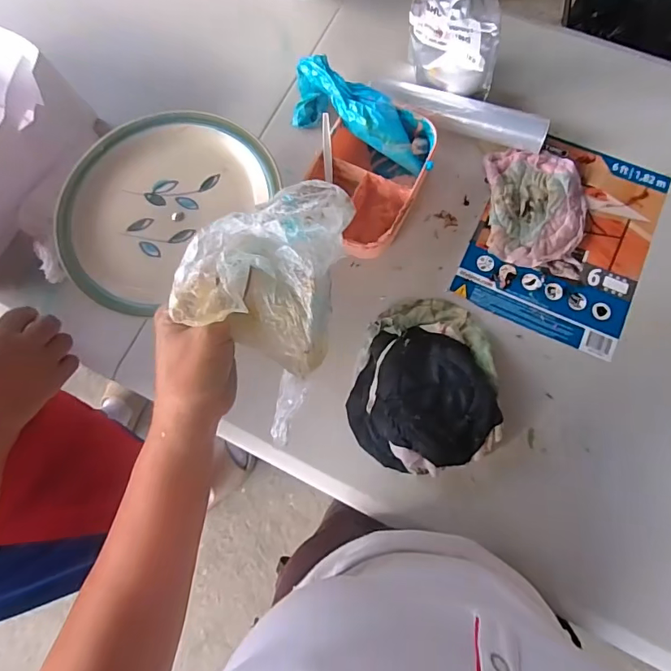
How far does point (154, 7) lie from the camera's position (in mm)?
1105

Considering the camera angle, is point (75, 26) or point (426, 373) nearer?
point (426, 373)

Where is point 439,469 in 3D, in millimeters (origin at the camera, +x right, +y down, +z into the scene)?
(126, 156, 562)

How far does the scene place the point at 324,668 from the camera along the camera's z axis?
0.216 m

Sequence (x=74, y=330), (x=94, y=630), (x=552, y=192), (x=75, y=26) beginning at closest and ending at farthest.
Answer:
(x=94, y=630) < (x=552, y=192) < (x=74, y=330) < (x=75, y=26)

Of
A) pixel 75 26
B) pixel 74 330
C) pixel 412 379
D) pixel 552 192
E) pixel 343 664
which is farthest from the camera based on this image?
pixel 75 26

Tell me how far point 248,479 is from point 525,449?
97.0 centimetres

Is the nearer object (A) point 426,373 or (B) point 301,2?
(A) point 426,373

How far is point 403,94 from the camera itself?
24.72 inches

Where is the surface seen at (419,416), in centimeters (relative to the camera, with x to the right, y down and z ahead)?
(9.8, 9.0, 54.0)

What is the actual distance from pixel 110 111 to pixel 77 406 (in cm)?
87.8

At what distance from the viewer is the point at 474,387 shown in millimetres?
539

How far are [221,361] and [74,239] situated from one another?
14.05 inches

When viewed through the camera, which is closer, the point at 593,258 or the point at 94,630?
the point at 94,630

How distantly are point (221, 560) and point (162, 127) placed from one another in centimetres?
116.8

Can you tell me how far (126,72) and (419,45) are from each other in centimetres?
89.4

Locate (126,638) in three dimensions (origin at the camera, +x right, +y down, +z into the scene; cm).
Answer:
(-12.4, 18.1, 31.9)

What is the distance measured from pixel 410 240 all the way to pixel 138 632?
0.491 meters

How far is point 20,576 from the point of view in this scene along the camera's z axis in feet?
2.396

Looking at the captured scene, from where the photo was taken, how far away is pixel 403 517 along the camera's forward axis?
0.559 m

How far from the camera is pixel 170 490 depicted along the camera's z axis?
328 mm

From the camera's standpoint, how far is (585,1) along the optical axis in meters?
1.052

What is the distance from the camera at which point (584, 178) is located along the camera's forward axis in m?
0.619
